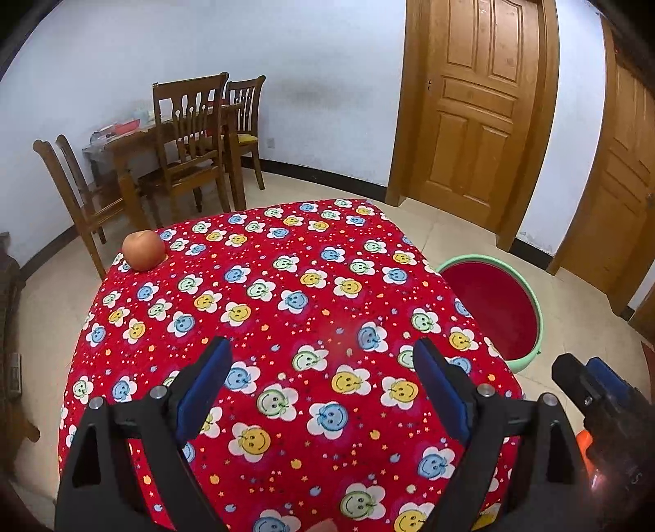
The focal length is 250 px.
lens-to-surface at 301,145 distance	74.6 inches
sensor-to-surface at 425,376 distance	3.7 inches
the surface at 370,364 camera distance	9.6 inches
